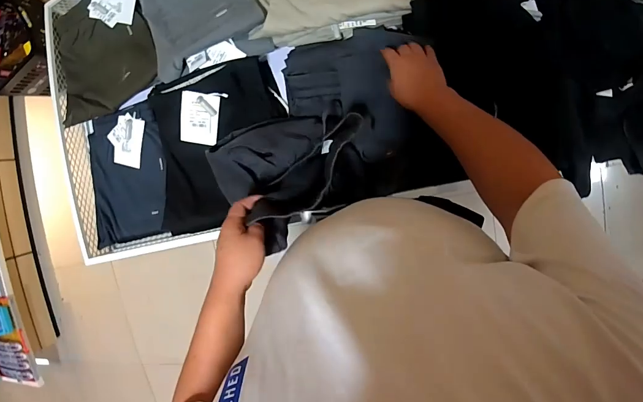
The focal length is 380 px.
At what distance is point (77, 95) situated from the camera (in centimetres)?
75.5

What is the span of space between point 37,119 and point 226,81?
1574mm

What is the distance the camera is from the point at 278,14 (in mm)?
657

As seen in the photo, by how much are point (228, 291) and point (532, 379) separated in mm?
396

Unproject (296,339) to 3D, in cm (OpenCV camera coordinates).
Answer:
(-2.1, 12.4, 32.4)

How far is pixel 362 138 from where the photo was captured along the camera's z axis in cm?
69.6

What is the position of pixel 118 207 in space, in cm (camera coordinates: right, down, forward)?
(-49.4, 1.1, 82.9)

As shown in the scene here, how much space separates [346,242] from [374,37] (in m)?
0.440

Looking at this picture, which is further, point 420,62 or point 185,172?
point 185,172

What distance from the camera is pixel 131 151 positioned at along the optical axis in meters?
0.811

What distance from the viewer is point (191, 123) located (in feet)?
2.432

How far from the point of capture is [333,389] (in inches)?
9.98

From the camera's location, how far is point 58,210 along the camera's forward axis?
5.264ft

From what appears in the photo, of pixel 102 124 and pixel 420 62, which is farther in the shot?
pixel 102 124

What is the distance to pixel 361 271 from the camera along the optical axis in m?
0.359

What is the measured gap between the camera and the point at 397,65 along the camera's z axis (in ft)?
1.925

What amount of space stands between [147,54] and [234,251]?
0.586m

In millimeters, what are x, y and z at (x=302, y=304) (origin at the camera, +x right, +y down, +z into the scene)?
(-18, 101, 362)

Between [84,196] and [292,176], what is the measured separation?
0.550 m

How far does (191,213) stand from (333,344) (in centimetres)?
59.2
